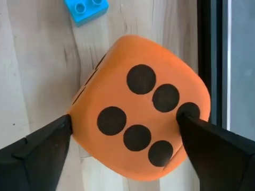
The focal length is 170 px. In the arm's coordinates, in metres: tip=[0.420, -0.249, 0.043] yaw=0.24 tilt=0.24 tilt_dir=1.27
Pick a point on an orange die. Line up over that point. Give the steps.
Orange die: at (141, 109)
Spot straight below the gripper: (128, 123)
Gap right in the image ≈ 0.004 m
Gap up in the image ≈ 0.012 m
Image right, in the arm's axes = (cos(yaw), sin(yaw)) = (cos(0.24), sin(0.24)) = (0.971, 0.238)
Image up, in the arm's axes = (-sin(yaw), cos(yaw)) = (-0.238, 0.971)
Move = gap right × image right + gap up × image up = 0.004 × (0.971, 0.238) + 0.012 × (-0.238, 0.971) = (0.001, 0.013) m
Target = tip + move = (0.420, -0.249) + (0.001, 0.013) = (0.421, -0.236) m
Length of the move = √(0.001² + 0.013²) = 0.013 m
Lined up already (within 0.02 m)? 0.013 < 0.02, so yes
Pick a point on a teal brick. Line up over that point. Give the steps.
Teal brick: at (87, 9)
Spot straight below the gripper: (128, 123)
Gap right in the image ≈ -0.024 m
Gap up in the image ≈ 0.078 m
Image right, in the arm's axes = (cos(yaw), sin(yaw)) = (cos(0.24), sin(0.24)) = (0.971, 0.238)
Image up, in the arm's axes = (-sin(yaw), cos(yaw)) = (-0.238, 0.971)
Move = gap right × image right + gap up × image up = -0.024 × (0.971, 0.238) + 0.078 × (-0.238, 0.971) = (-0.042, 0.070) m
Target = tip + move = (0.420, -0.249) + (-0.042, 0.070) = (0.378, -0.179) m
Length of the move = √((-0.042)² + 0.070²) = 0.082 m
Lined up already (within 0.02 m)? 0.082 ≥ 0.02, so no
